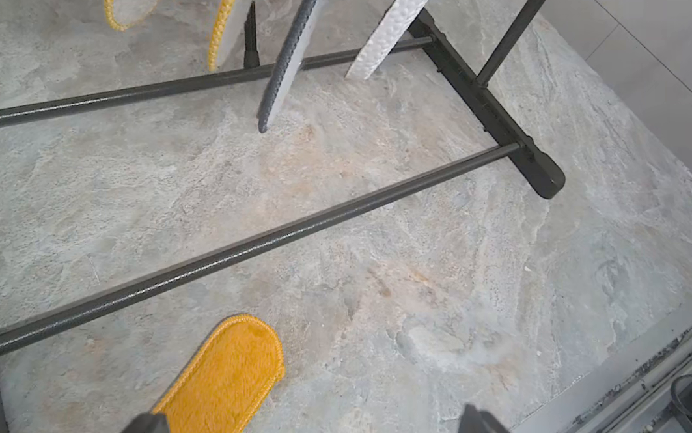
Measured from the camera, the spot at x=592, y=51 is 32.1 in away.
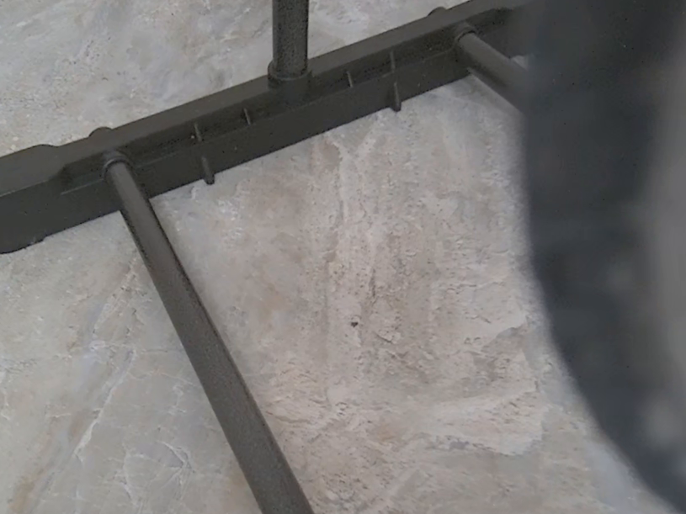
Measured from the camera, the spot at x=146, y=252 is 8.4 in away.
